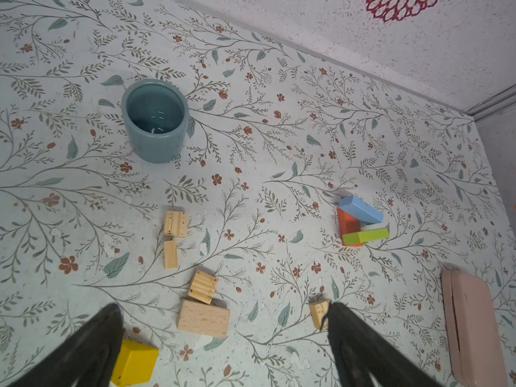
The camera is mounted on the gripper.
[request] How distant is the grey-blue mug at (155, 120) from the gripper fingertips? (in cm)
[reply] Around 28.2 cm, I'd say.
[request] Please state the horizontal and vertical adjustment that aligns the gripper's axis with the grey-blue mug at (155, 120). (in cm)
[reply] It's 9.9 cm to the left and 3.3 cm up in the gripper's frame.
